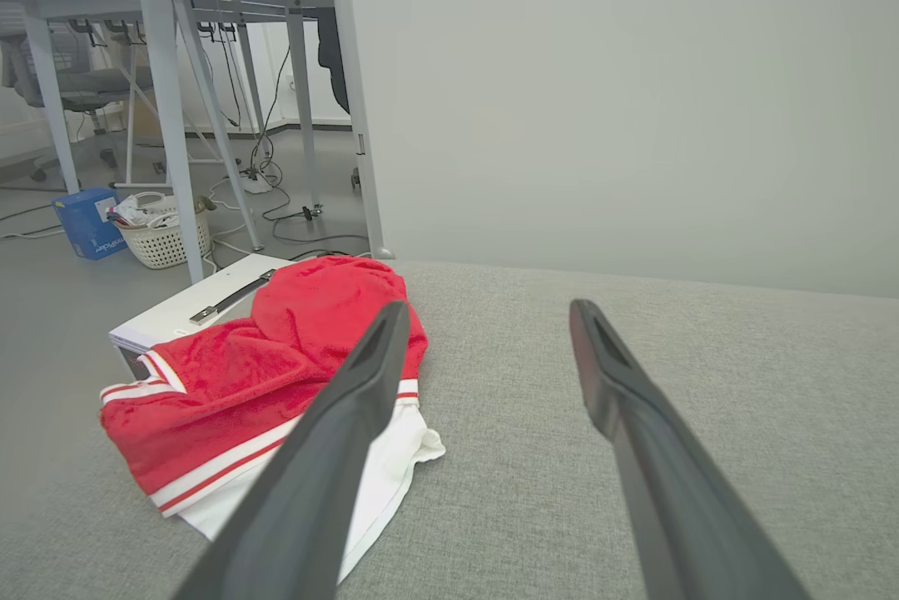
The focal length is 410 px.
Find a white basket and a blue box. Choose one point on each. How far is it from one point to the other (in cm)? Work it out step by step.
White basket: at (156, 247), depth ≈ 119.5 cm
Blue box: at (96, 240), depth ≈ 126.7 cm
Gap across the image ≈ 26.5 cm
Depth gap = 126.7 - 119.5 = 7.2 cm
Total distance = √(gap across the image² + depth gap²) = √(26.5² + 7.2²) = 27.5 cm
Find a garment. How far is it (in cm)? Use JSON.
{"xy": [201, 422], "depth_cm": 22.8}
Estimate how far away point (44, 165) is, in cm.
198.2
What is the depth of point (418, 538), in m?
0.216
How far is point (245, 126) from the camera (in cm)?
257.7
